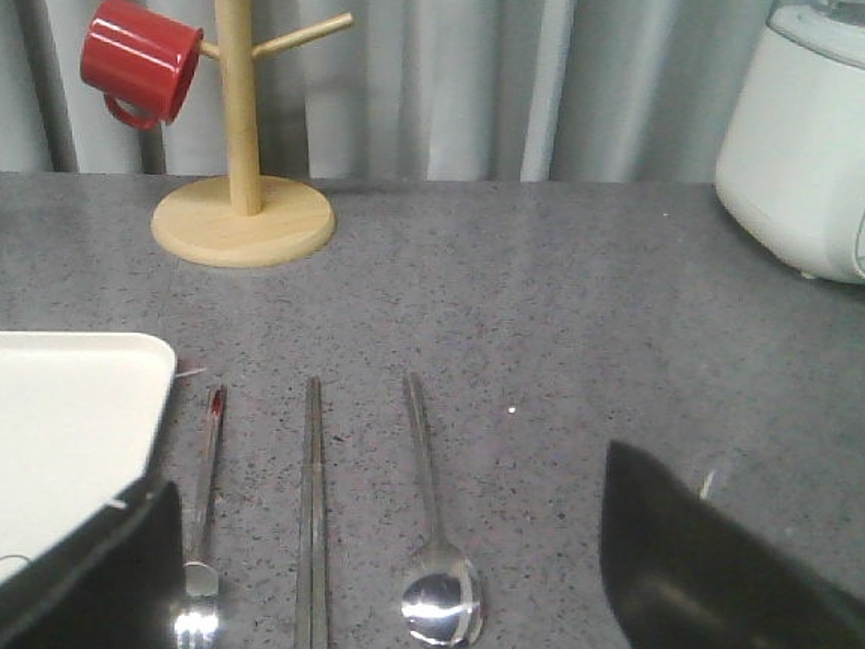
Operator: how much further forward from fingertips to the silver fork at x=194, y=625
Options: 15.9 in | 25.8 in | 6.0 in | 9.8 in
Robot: 6.0 in
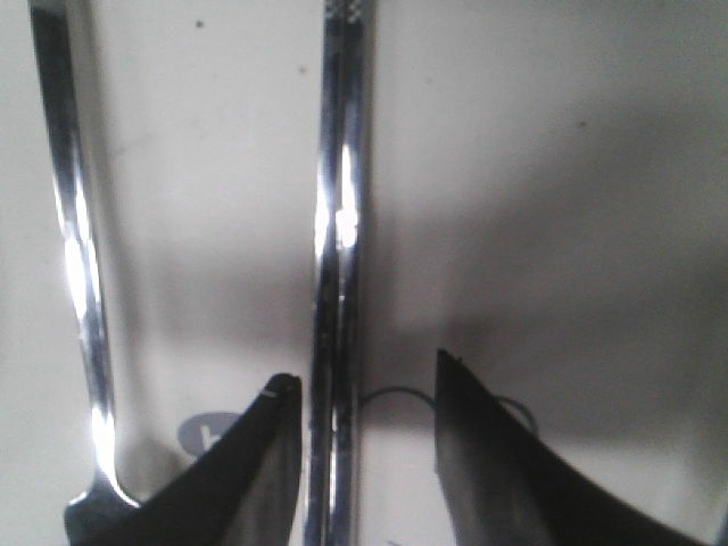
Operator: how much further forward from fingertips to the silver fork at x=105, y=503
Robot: 0.3 in.
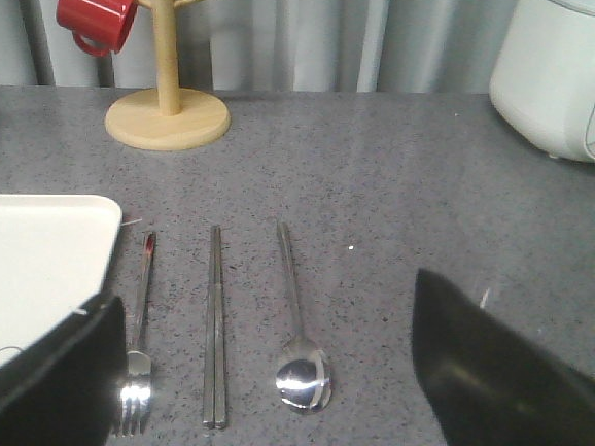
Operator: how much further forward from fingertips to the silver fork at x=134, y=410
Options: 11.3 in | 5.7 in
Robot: 5.7 in
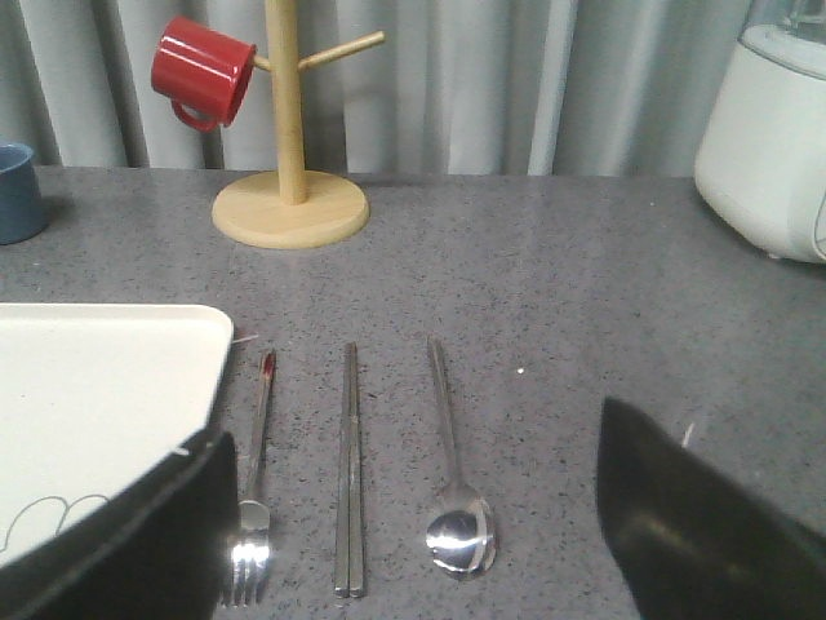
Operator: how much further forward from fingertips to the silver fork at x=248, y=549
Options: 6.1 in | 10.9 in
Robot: 6.1 in
